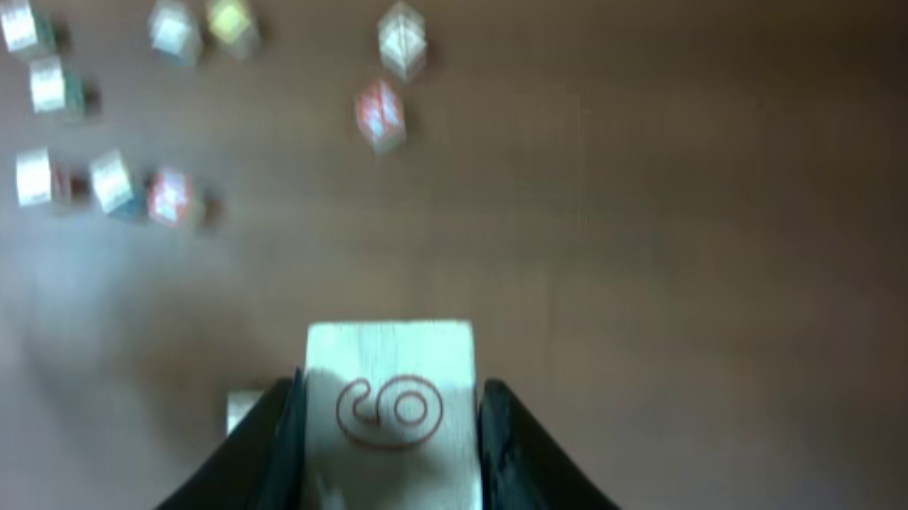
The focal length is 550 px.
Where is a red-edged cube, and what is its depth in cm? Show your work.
Pixel: (382, 120)
Opposite edges: (367, 89), (395, 145)
Size in the image = √((395 − 367)² + (145 − 89)²) = 63 px
Real size ≈ 5.4 cm
Distance from the camera = focal length × real size ÷ size in the image = 550 × 5.4 ÷ 63 = 47.1 cm
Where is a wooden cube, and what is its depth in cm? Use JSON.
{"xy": [26, 24], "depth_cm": 50.0}
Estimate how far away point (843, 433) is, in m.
0.390
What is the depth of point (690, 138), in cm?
45.0
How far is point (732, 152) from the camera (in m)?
0.444
